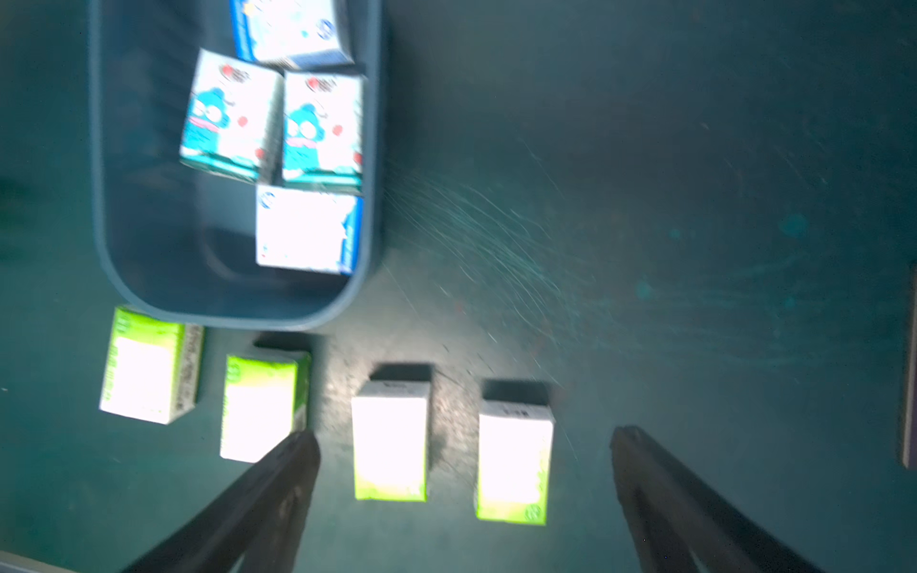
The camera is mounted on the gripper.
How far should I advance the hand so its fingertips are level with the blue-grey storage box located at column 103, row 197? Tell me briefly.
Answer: Something like 128 mm.
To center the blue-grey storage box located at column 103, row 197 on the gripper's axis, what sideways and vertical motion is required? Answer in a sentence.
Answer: Slide 218 mm to the left and 43 mm up.
